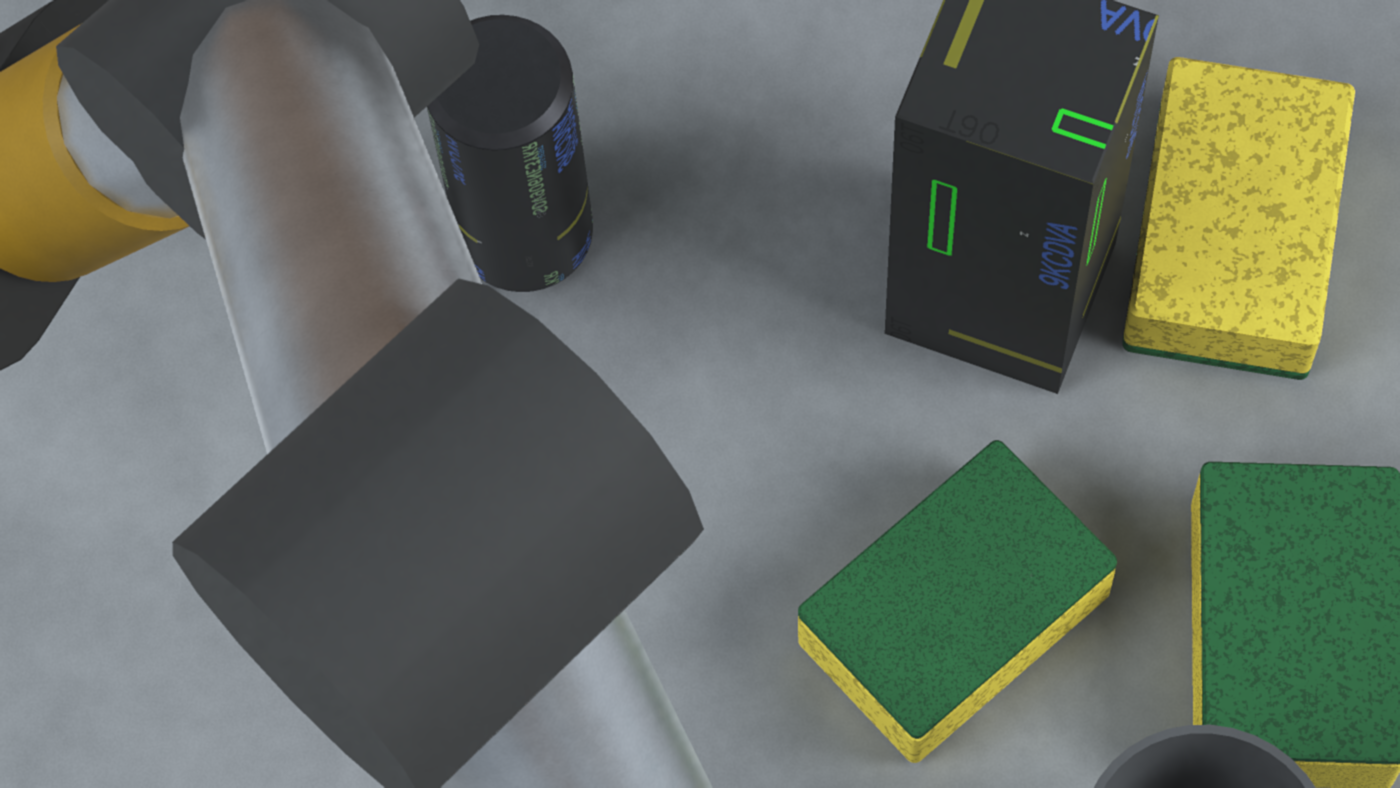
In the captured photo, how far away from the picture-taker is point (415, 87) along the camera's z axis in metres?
0.97

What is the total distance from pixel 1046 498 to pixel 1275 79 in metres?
0.19

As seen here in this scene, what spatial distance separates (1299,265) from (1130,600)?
0.14 metres

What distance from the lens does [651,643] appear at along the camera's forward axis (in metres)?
1.33

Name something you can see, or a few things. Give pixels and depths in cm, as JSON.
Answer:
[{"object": "sponge", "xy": [1239, 218], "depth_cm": 135.0}]

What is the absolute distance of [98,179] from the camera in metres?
1.02

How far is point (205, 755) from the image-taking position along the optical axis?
1323 mm

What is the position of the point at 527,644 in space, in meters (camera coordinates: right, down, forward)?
(-0.036, 0.052, 0.751)

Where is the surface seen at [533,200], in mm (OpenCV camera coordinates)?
(-60, -70, 1311)

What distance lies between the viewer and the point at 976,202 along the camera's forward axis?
123.9 cm

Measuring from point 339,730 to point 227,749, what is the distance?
0.56m

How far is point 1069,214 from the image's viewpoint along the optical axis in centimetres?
122.0

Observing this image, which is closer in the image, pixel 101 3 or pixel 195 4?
pixel 195 4

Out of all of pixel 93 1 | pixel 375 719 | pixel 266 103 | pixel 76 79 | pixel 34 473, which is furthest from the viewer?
pixel 34 473

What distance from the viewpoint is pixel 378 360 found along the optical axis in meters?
0.77

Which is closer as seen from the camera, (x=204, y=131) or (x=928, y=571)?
(x=204, y=131)

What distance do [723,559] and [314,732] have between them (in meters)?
0.16

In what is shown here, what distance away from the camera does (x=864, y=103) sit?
1414mm
